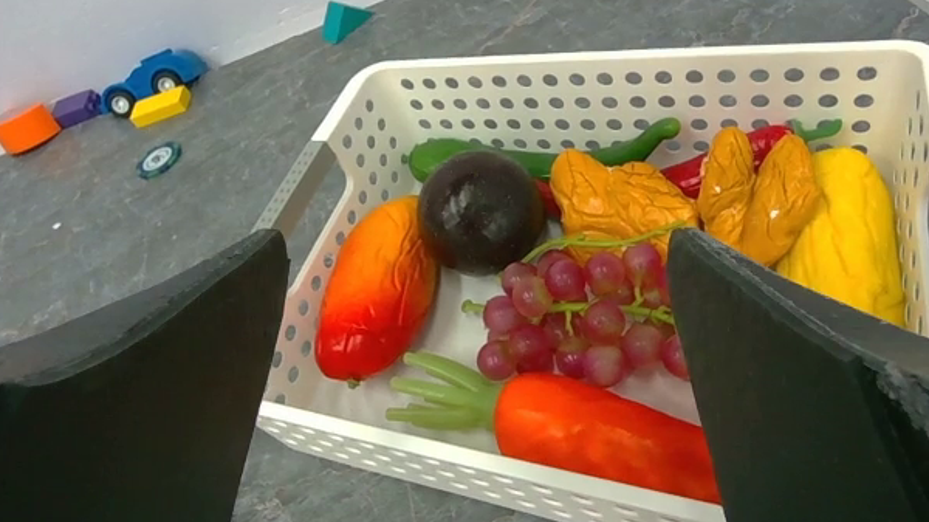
Suppose the arm on whichever side of the frame is closer handles the green pepper near (620, 155). Is that the left-side arm? No
If a detector's box slid from the carrot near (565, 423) onto the orange-red fruit near (378, 296) by mistake, did it slide right or left? Left
Turn the image upside down: which of the carrot or the orange-red fruit near (378, 296) would now appear lower? The orange-red fruit
Spin the picture half a turn in its own plane. Which side of the orange-red fruit near (378, 296) is the carrot on then, right or left? Left
